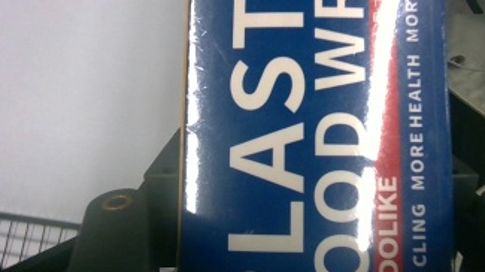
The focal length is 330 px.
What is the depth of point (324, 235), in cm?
7.1
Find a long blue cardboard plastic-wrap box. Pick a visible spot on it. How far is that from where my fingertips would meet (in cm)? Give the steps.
Where the fingertips would meet: at (290, 138), depth ≈ 10.8 cm
Long blue cardboard plastic-wrap box: at (317, 238), depth ≈ 7.1 cm
Ahead = object depth - fingertip depth = 7.1 - 10.8 = -3.7 cm
Right of the fingertips ≈ 0.4 cm
Down from the fingertips ≈ 2.3 cm
Total distance = √(ahead² + right² + down²) = √((-3.7)² + 0.4² + 2.3²) = 4.4 cm
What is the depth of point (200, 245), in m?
0.07
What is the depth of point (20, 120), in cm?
26.7
